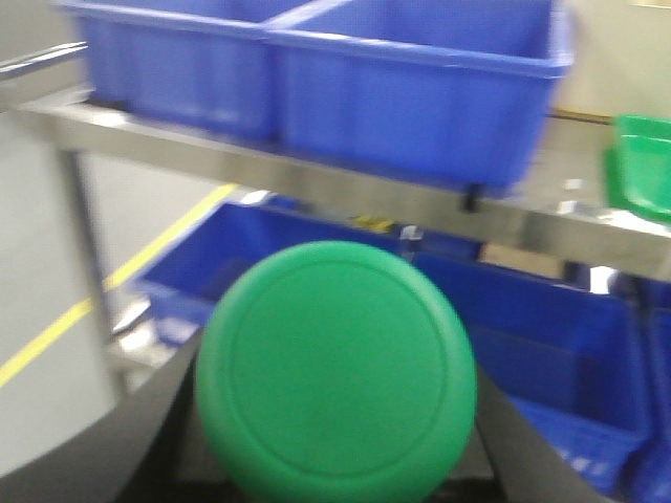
**Question:** Let me know the depth of the green tray at column 642, row 157.
**Answer:** Approximately 75.3 cm

**Question:** Need the closer of the green button at column 336, row 372 and the spot at column 258, row 111 to the camera.
**Answer:** The green button at column 336, row 372

**Question:** Looking at this photo, what's the depth of the spot at column 125, row 95?
**Answer:** Approximately 80.5 cm

**Question:** Estimate the distance from the camera to the spot at column 526, row 428.
**Answer:** Approximately 8.7 cm

**Question:** Which has the larger depth value, the spot at column 293, row 347 or the spot at column 425, row 112?
**Answer:** The spot at column 425, row 112

**Question:** Estimate the distance that separates the green button at column 336, row 372 and the spot at column 100, row 304.
**Answer:** Approximately 103.5 cm

**Question:** How much distance separates the camera from the spot at column 100, row 304?
**Answer:** Approximately 101.0 cm

